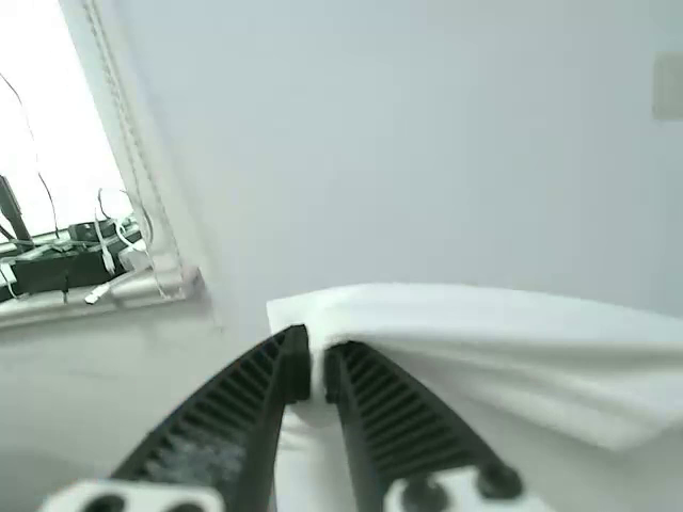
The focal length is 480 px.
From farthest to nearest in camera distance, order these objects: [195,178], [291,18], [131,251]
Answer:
1. [131,251]
2. [195,178]
3. [291,18]

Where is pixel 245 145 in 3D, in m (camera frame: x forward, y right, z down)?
(0.558, -0.109, -0.130)

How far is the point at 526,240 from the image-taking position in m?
0.515

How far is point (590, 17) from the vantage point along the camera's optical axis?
44.3 cm

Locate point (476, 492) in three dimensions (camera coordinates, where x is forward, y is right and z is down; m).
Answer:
(0.073, 0.021, 0.035)

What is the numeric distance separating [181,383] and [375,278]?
34.1 centimetres

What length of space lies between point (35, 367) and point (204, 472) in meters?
0.831

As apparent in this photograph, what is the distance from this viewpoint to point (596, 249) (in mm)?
502

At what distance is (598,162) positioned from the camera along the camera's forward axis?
47.6 centimetres

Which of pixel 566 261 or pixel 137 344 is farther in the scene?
pixel 137 344

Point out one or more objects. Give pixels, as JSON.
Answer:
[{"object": "white shirt", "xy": [480, 341]}]

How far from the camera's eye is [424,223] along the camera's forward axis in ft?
1.762

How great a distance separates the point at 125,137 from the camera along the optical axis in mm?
580

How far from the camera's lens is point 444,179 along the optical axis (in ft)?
1.696

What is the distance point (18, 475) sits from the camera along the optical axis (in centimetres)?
85.9

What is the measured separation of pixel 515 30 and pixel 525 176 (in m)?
0.140

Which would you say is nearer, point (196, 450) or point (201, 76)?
point (196, 450)

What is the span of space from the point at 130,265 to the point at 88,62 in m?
0.267
